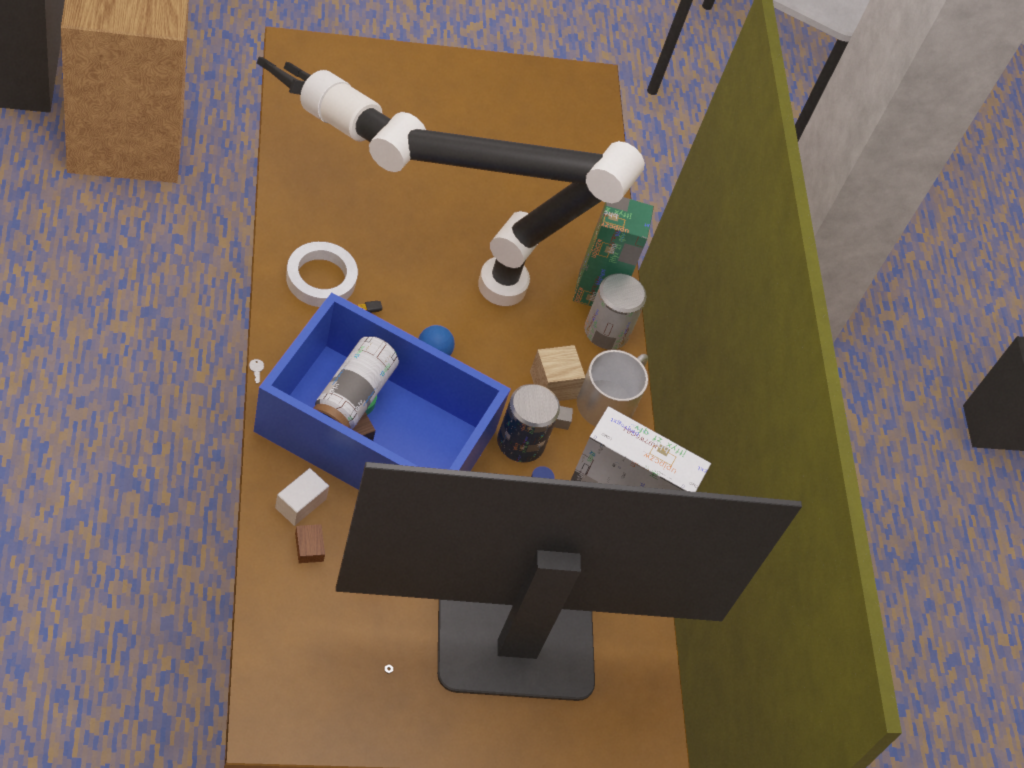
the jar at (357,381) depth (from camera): 2.37 meters
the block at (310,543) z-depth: 2.32 meters
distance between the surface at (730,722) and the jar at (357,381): 0.88 meters
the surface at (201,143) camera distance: 3.90 meters
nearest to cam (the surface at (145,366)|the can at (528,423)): The can at (528,423)
